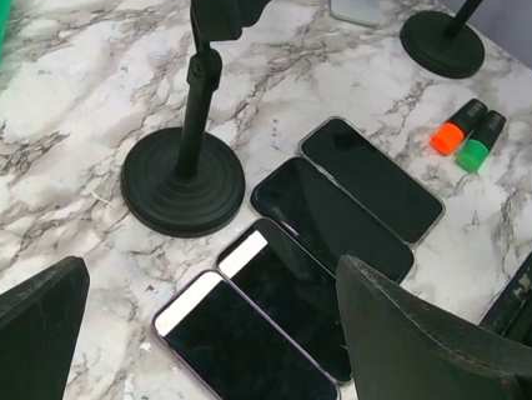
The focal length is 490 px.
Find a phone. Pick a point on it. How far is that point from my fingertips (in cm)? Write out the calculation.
Where the fingertips would meet: pixel (211, 268), depth ≈ 14.9 cm
Phone: pixel (231, 346), depth ≈ 37.3 cm
Ahead = object depth - fingertip depth = 37.3 - 14.9 = 22.4 cm
Right of the fingertips ≈ 0.5 cm
Down from the fingertips ≈ 8.8 cm
Total distance = √(ahead² + right² + down²) = √(22.4² + 0.5² + 8.8²) = 24.1 cm
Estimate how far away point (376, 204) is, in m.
0.468
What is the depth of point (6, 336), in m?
0.096
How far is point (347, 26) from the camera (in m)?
0.622
